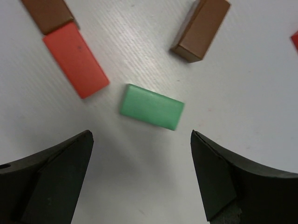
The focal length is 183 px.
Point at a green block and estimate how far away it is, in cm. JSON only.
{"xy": [152, 106], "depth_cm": 17.4}
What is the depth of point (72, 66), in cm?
15.5
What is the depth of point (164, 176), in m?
0.220
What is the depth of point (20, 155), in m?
0.187
